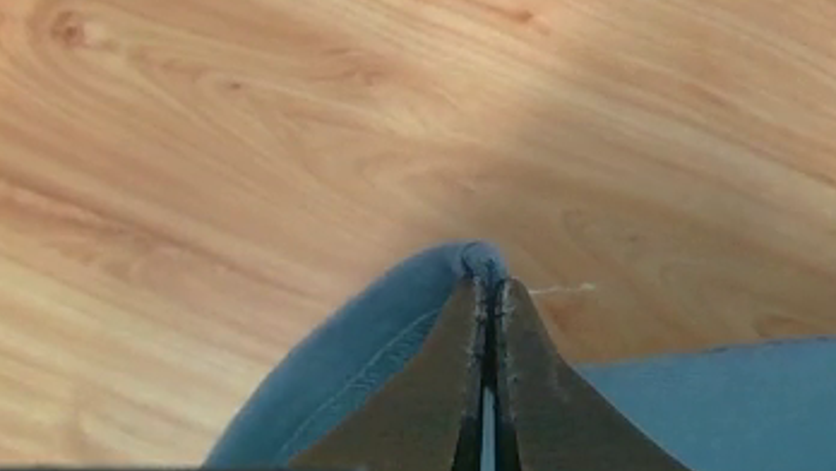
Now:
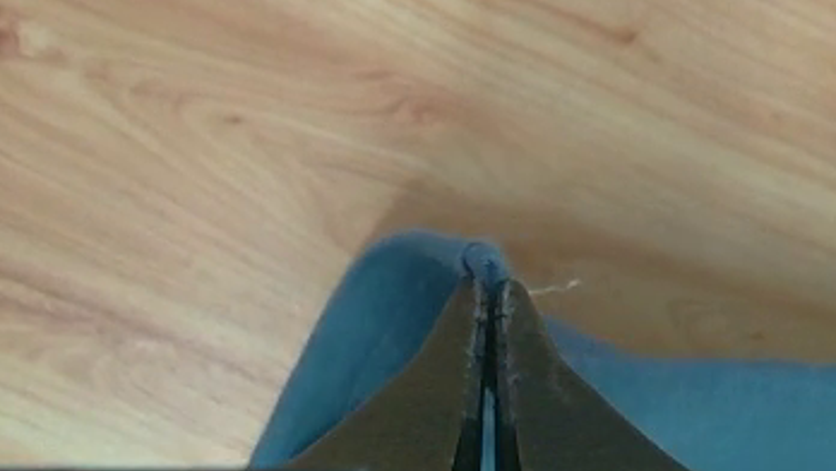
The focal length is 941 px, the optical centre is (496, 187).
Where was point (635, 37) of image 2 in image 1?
[529, 16]
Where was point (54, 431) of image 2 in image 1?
[101, 316]
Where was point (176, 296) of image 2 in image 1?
[191, 214]
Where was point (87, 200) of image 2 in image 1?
[129, 146]
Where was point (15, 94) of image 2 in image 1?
[80, 72]
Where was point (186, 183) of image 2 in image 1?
[199, 132]
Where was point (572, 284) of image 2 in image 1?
[487, 200]
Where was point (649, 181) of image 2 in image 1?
[544, 122]
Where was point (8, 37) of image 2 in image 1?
[76, 32]
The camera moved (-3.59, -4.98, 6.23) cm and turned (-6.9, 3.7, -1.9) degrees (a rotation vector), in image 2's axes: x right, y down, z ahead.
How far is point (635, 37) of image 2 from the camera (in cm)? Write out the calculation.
Match in image 1: (529, 16)
Lens distortion: small
Without the rotation = (529, 16) rotated by (6.9, -3.7, 1.9) degrees = (476, -104)
Shift in x = 476 − 635 = -159 px
Pixels from centre = 476 − 496 = -20 px
Depth = (focal length × move right − pixels from centre × move ahead) / shift = (941 × (-3.59) − (-20) × 6.23) / (-159) = (-3378.19 − (-124.6)) / (-159) = -3253.59 / (-159) = 20.5 cm
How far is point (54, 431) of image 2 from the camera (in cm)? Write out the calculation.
Match in image 1: (101, 316)
Lens distortion: small
Without the rotation = (101, 316) rotated by (6.9, -3.7, 1.9) degrees = (29, 190)
Shift in y = 190 − 431 = -241 px
Pixels from centre = 190 − 187 = 3 px
Depth = (focal length × move down − pixels from centre × move ahead) / shift = (941 × (-4.98) − 3 × 6.23) / (-241) = (-4686.18 − 18.69) / (-241) = -4704.87 / (-241) = 19.5 cm
